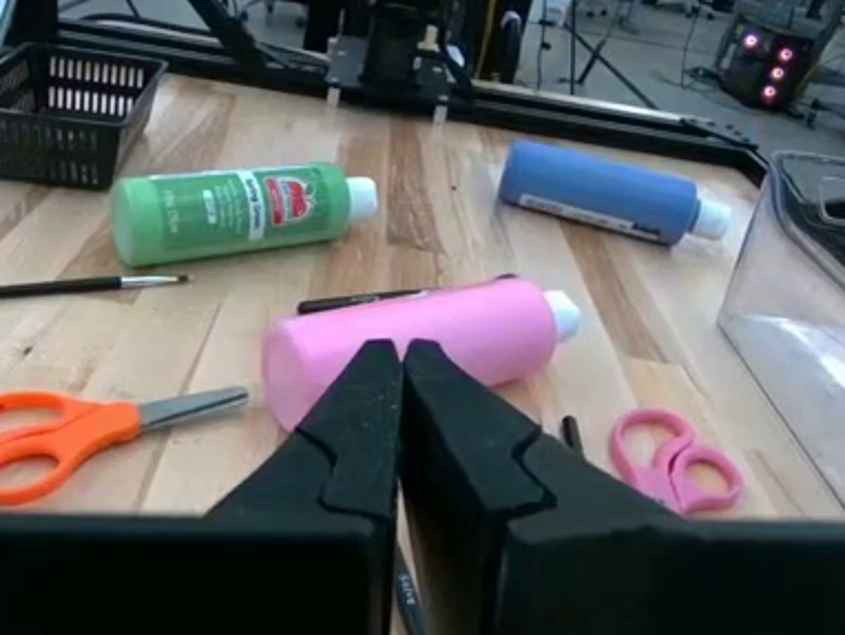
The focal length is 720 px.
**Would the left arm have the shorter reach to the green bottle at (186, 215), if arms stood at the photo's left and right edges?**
yes

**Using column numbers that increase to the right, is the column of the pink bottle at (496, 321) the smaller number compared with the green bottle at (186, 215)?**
no

